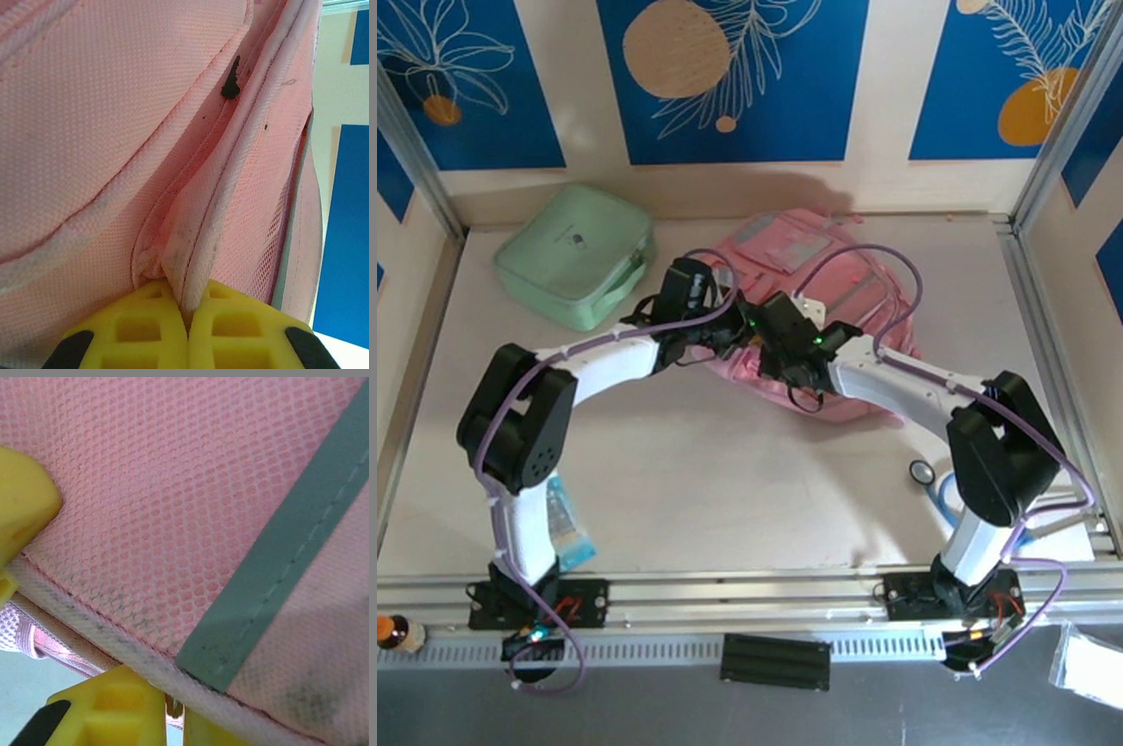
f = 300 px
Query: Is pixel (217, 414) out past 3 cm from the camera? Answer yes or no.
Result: Yes.
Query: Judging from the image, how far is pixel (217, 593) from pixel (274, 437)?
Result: Around 3.6 cm.
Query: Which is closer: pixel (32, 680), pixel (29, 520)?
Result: Pixel (29, 520).
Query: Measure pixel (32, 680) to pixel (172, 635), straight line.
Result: Around 18.4 cm.
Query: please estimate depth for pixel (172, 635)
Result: Around 6.3 cm.
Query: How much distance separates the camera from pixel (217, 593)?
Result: Around 6.4 cm.
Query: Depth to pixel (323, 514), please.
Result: Around 6.1 cm.
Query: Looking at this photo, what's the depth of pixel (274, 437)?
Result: Around 6.7 cm.
